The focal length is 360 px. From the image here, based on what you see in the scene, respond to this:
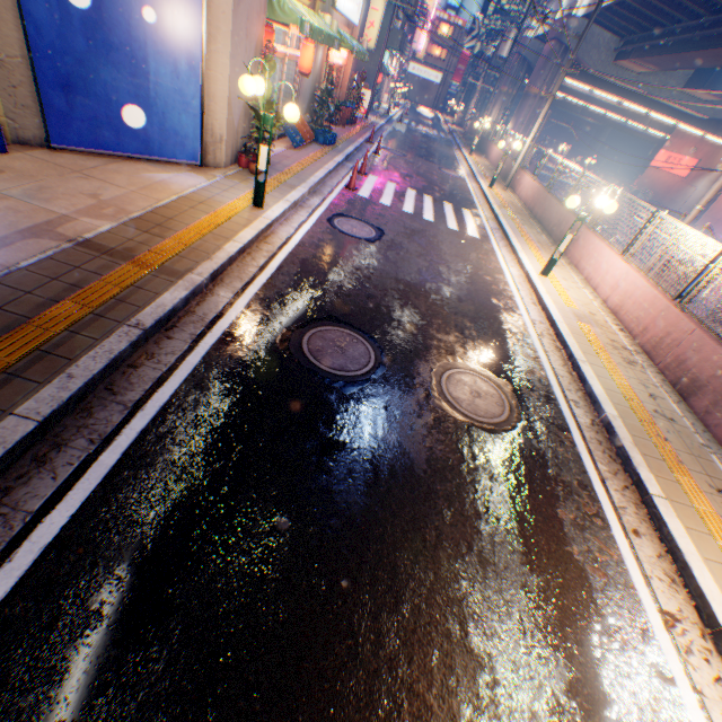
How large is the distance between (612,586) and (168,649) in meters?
3.90

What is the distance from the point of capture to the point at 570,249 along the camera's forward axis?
38.5 feet

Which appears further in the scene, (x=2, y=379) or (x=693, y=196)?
(x=693, y=196)

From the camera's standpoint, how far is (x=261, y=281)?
5832 mm

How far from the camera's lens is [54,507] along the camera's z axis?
2676 millimetres

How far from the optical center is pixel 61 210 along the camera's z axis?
17.4ft

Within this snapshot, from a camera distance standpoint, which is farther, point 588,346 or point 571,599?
point 588,346

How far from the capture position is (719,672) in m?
3.17

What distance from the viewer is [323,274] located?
21.7 feet

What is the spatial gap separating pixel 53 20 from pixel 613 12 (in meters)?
31.0

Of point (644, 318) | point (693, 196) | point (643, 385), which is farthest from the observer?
point (693, 196)

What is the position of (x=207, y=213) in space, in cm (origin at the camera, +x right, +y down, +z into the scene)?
(-283, -270, 662)

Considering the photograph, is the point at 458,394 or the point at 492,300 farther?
the point at 492,300

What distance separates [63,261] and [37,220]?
44.4 inches

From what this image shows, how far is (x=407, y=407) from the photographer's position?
15.1ft

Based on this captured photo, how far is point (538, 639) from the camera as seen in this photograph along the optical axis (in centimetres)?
297

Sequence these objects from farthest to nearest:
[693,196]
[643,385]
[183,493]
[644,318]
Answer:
[693,196] → [644,318] → [643,385] → [183,493]

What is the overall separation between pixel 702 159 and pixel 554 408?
41941mm

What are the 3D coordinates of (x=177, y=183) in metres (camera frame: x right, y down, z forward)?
(-3.70, -3.59, 7.29)

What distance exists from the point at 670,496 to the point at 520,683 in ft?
10.6

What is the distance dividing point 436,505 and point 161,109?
8695 millimetres

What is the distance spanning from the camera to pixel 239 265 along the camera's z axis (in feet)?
19.6

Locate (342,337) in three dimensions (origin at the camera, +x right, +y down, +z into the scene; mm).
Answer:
(-274, -341, 5316)
